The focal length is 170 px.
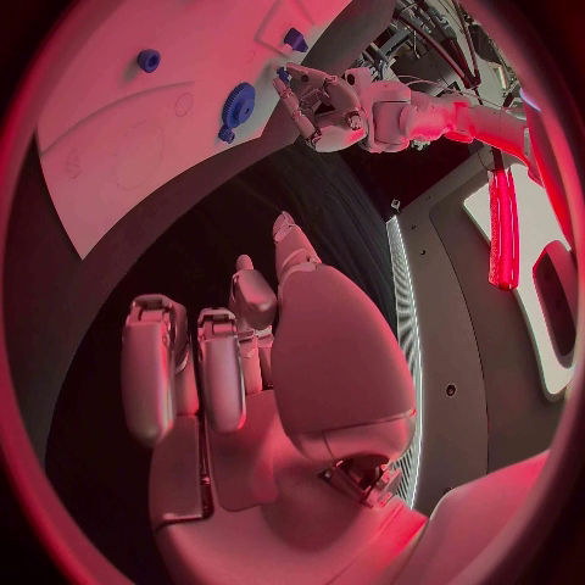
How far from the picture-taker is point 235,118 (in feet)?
0.615

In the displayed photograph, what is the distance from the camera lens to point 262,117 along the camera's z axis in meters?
0.269

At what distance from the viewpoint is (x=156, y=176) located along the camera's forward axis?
0.483 feet

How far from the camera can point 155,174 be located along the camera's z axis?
14.4cm

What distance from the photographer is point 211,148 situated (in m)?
0.210
